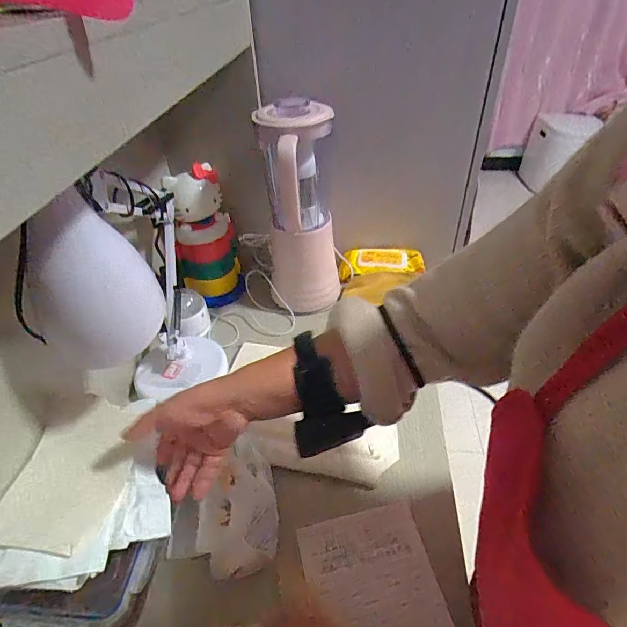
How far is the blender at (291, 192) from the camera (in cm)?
69.8
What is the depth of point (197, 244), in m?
0.717
